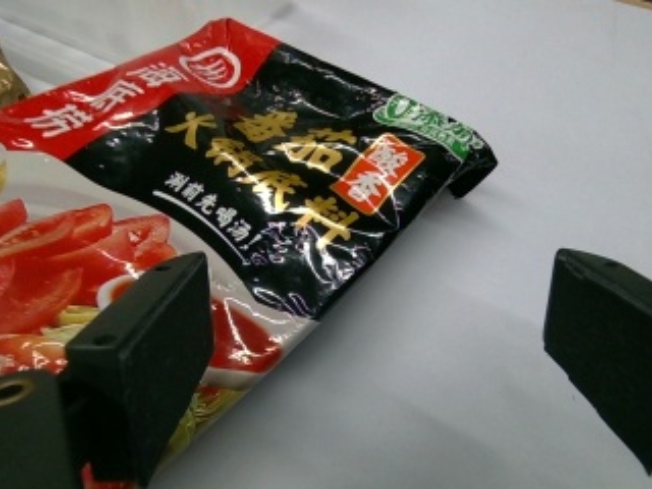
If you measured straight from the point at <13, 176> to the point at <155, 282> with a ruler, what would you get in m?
0.096
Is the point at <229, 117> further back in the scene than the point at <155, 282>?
yes
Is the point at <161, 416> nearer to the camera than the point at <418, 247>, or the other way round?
point at <161, 416>
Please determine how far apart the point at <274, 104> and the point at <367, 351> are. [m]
0.102
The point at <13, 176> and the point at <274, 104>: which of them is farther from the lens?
point at <274, 104>
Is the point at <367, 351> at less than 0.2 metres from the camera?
yes
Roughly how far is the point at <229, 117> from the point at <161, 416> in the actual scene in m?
0.121
